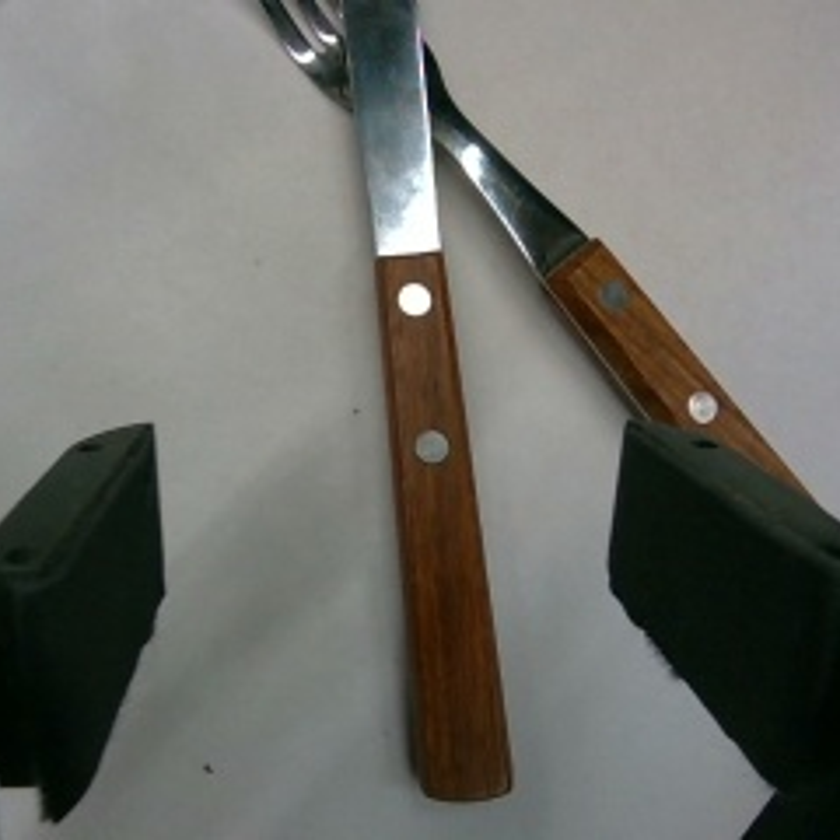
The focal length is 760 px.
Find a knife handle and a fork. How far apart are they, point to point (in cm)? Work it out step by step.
Knife handle: at (460, 736), depth ≈ 13.2 cm
Fork: at (666, 383), depth ≈ 14.2 cm
Difference across the image ≈ 7.4 cm
Depth difference = 14.2 - 13.2 = 1.0 cm
Straight-line distance = sqrt(difference across the image^2 + depth difference^2) = sqrt(7.4^2 + 1.0^2) = 7.5 cm
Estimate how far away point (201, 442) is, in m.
0.14
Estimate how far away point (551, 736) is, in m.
0.14
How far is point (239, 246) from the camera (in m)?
0.15
